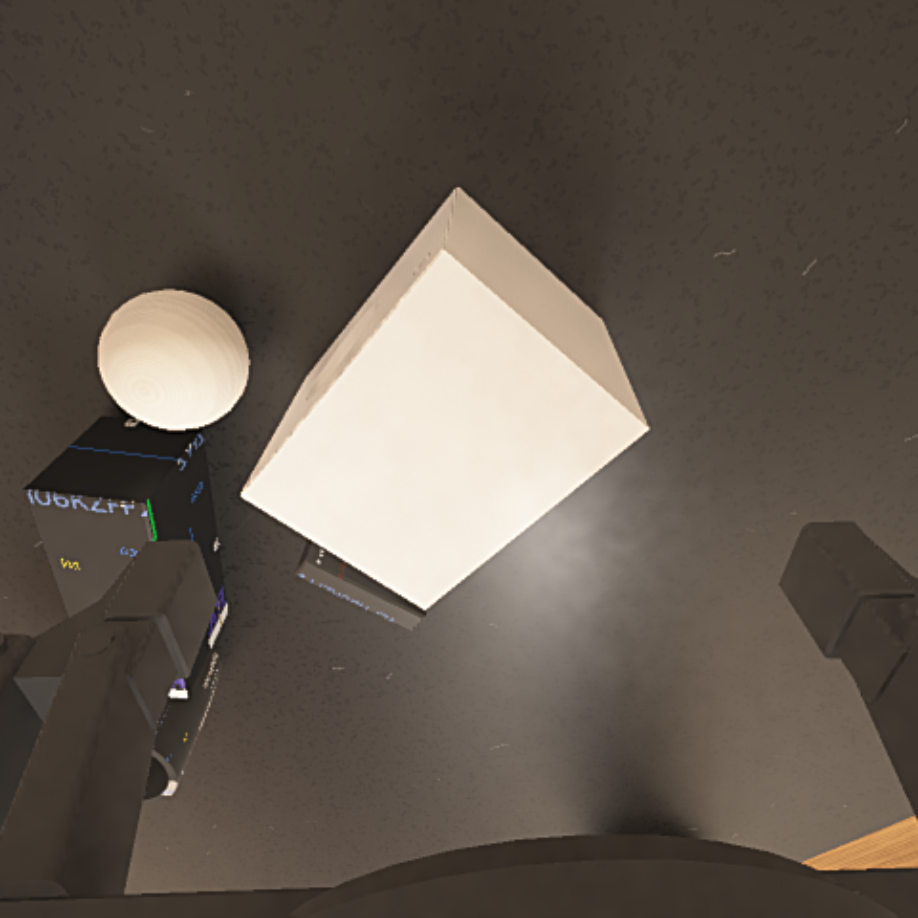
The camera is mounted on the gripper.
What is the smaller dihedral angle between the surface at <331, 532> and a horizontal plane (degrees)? 0
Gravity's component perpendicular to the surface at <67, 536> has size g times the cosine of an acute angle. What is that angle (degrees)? 0
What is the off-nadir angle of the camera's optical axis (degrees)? 34
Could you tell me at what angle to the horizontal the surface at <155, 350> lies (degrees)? 35
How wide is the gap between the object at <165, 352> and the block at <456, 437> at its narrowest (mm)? 15
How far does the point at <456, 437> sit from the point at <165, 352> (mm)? 88
